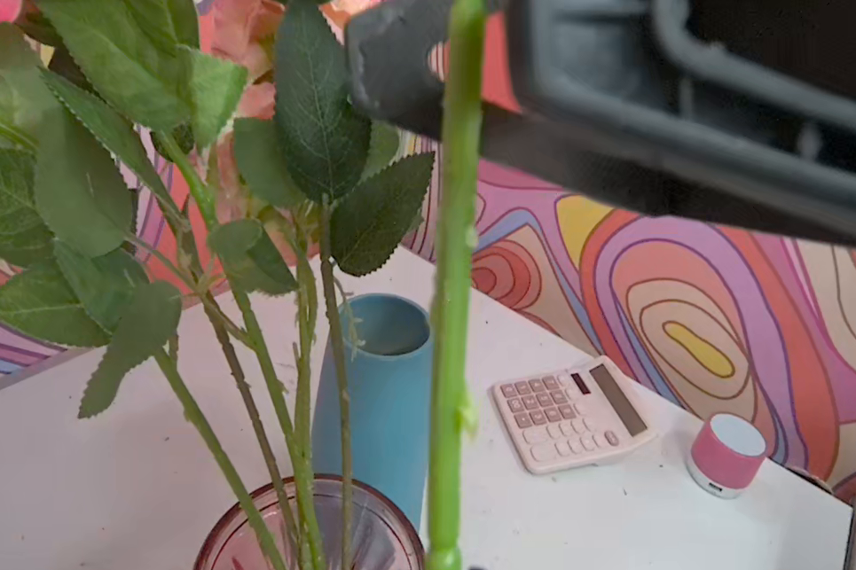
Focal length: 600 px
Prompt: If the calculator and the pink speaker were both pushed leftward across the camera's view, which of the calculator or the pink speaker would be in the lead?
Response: the calculator

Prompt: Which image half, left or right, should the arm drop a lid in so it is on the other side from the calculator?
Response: left

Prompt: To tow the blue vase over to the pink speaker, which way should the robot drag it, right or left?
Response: right

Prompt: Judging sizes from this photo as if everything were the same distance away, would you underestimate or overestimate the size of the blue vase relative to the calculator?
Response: overestimate

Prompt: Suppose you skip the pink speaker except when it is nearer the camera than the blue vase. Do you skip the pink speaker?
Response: yes

